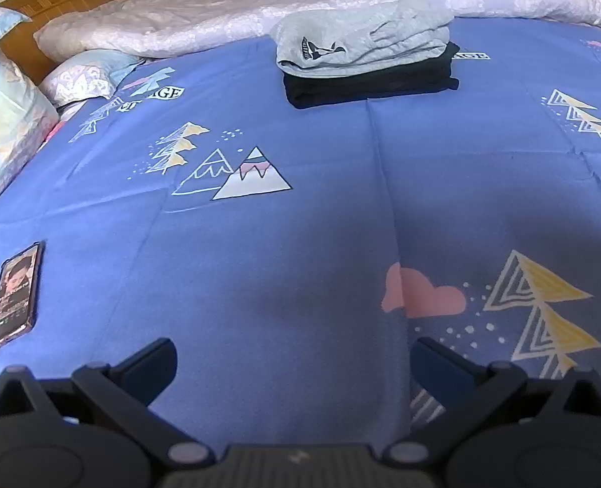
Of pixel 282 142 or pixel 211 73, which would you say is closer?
pixel 282 142

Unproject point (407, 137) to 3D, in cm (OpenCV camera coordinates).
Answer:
(12.0, -12.1, 39.7)

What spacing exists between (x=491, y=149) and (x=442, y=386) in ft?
1.07

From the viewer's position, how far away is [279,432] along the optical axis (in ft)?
0.66

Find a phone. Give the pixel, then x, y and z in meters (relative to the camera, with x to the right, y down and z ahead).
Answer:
(14, 294), at (-0.324, 0.054, 0.329)

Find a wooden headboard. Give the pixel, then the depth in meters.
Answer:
(59,7), 1.004 meters

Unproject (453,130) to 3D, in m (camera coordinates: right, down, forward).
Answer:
(0.176, -0.133, 0.393)

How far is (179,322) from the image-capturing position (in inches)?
10.84

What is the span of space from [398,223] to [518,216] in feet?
0.35

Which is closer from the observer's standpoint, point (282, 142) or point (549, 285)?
point (549, 285)

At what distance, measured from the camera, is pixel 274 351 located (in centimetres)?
24.3

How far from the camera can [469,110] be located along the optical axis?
420 mm

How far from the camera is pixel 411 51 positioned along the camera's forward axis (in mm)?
435

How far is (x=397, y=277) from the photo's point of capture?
264mm

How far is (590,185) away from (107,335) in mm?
476

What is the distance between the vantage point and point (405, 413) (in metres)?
0.19

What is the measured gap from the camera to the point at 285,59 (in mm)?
420

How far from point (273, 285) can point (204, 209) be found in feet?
0.45

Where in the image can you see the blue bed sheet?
(289, 232)

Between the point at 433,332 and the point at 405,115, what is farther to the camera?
the point at 405,115
